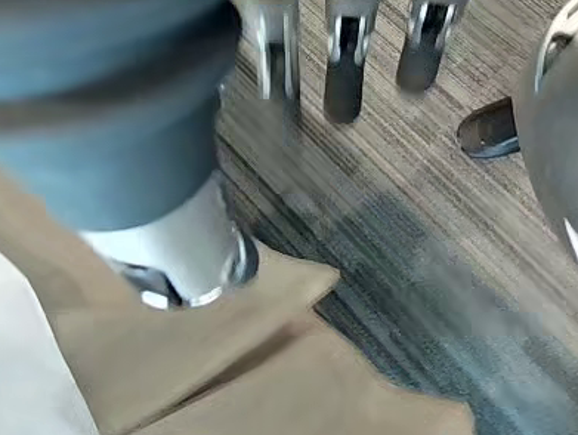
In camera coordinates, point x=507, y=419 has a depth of 59.7 cm.
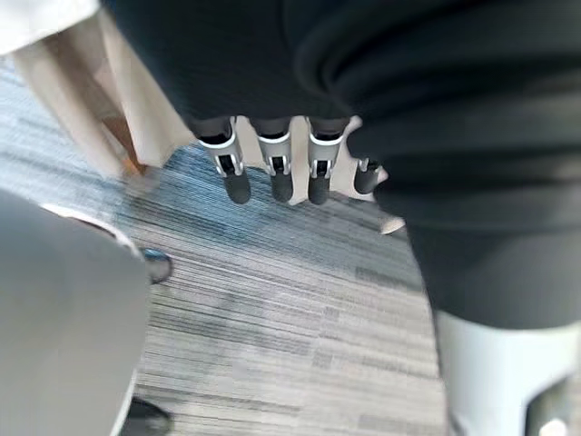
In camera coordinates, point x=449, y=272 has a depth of 6.2 cm.
